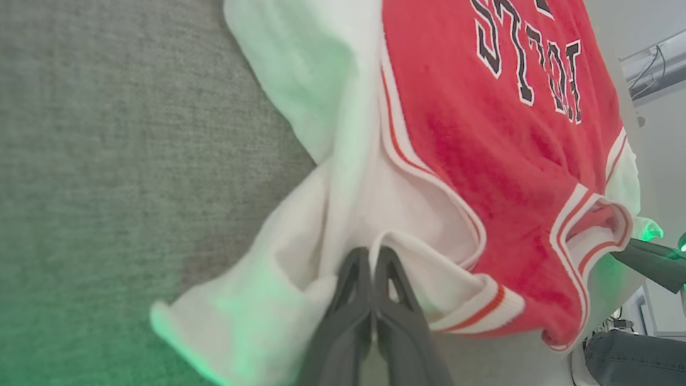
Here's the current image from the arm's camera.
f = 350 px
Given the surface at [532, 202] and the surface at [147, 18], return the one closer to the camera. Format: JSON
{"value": "surface at [147, 18]"}
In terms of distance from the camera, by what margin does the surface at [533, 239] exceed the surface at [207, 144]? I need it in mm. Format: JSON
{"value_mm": 74}
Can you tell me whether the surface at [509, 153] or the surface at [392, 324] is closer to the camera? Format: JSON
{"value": "surface at [392, 324]"}
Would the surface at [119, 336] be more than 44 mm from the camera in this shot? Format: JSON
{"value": true}
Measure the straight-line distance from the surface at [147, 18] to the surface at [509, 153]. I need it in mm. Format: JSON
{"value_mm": 145}
